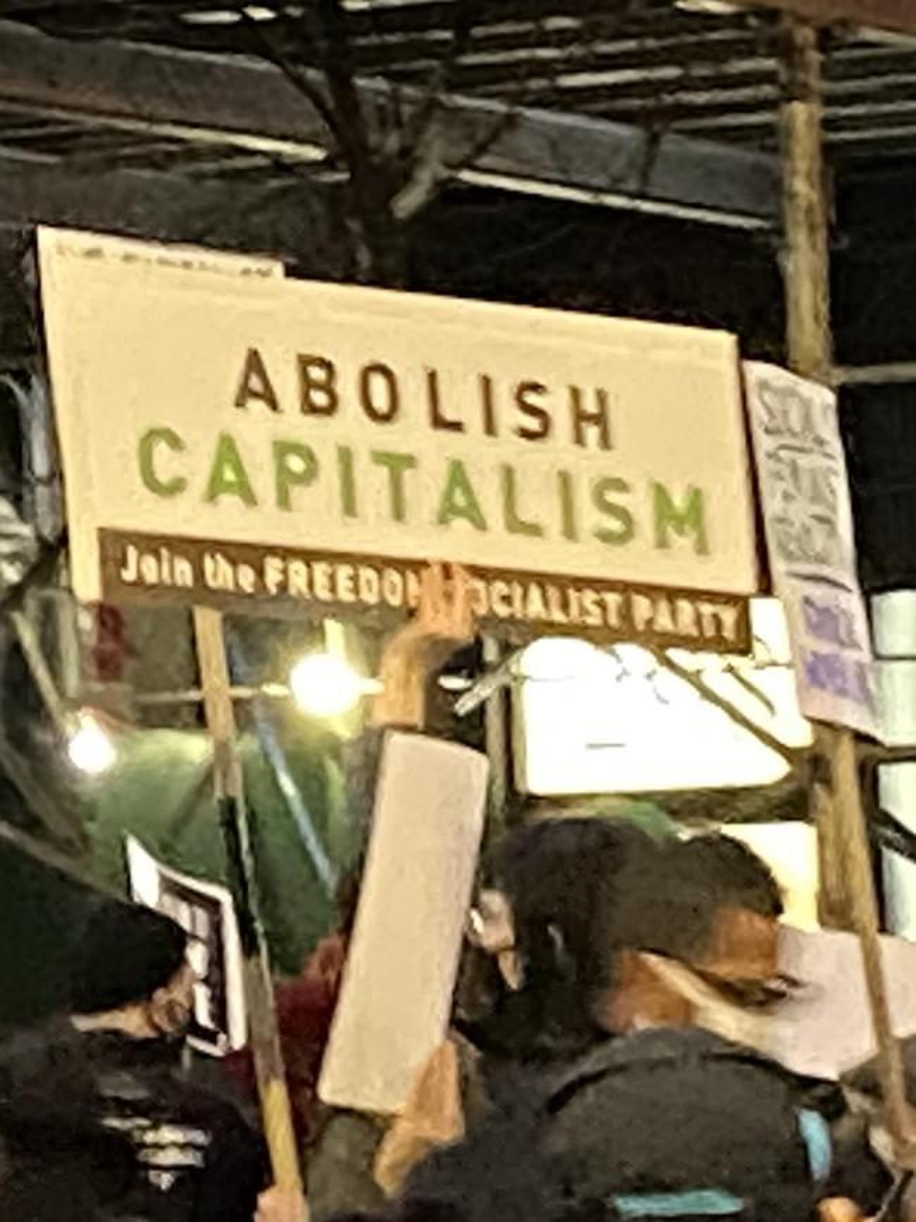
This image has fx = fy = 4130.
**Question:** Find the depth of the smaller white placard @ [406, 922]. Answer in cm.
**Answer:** 459.0 cm

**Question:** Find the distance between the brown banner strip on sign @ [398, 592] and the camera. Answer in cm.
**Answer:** 464.5 cm

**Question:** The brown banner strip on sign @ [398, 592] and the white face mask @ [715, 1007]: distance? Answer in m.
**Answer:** 0.620 m

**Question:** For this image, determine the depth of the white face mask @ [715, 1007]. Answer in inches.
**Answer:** 188.4 in

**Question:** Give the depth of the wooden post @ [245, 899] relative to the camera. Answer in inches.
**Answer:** 177.7 in

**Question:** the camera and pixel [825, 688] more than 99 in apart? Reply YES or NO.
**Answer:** YES

